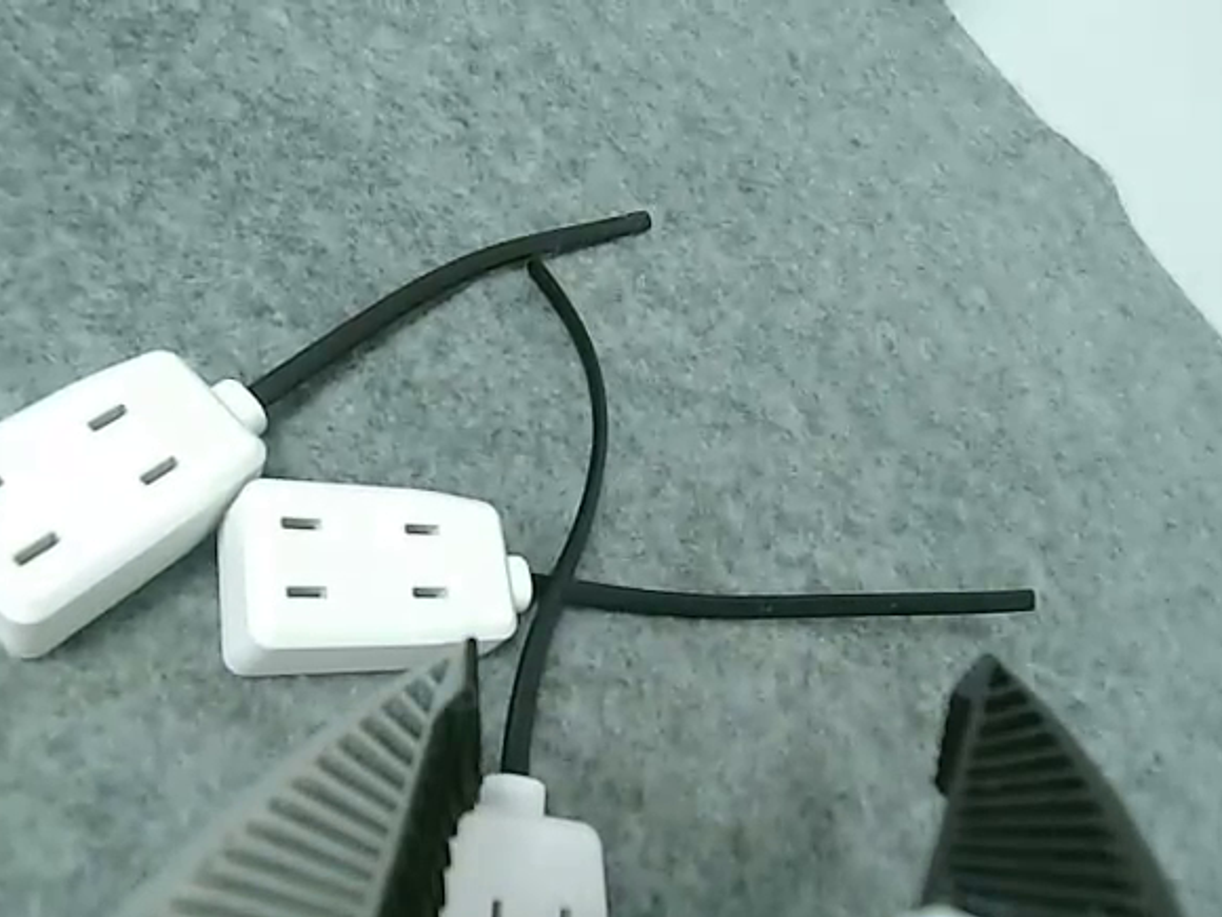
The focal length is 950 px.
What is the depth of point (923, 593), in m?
0.23
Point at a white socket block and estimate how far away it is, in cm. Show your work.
Position in the image: (62, 506)
Edge pixels: (34, 404), (153, 575)
Span in the image = √((153 − 34)² + (575 − 404)²) = 208 px
Real span ≈ 3.2 cm
Depth = focal length × real span / span in the image = 950 × 3.2 / 208 = 14.6 cm
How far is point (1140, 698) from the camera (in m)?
0.27
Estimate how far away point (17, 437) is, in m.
0.15
